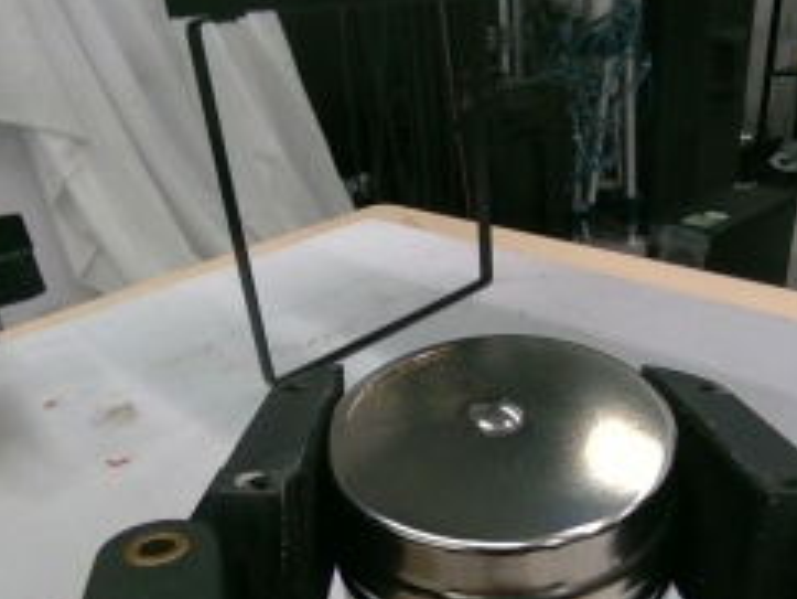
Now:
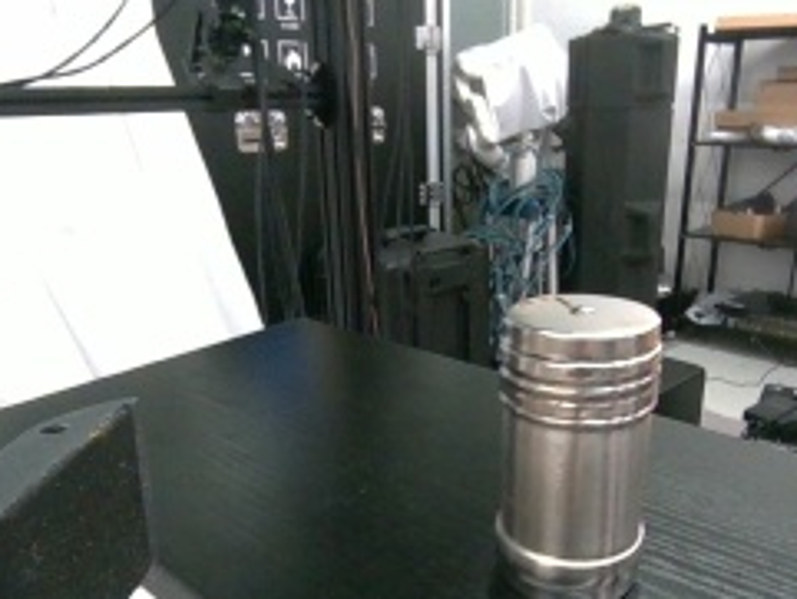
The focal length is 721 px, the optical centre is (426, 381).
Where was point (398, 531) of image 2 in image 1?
out of view
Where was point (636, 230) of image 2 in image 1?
[721, 61]
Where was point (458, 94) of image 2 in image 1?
out of view
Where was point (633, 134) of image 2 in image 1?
out of view
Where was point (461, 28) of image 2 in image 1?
out of view
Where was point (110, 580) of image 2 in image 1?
on the gripper
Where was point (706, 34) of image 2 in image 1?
out of view
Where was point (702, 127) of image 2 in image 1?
out of view
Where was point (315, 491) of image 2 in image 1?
out of view
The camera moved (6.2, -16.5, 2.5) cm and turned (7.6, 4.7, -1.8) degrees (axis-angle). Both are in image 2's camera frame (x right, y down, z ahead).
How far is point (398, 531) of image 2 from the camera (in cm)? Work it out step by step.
Match in image 1: out of view, so can't triangulate
Estimated depth ≈ 23.5 cm
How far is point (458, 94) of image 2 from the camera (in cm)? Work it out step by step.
Match in image 1: out of view, so can't triangulate
Estimated depth ≈ 265.8 cm
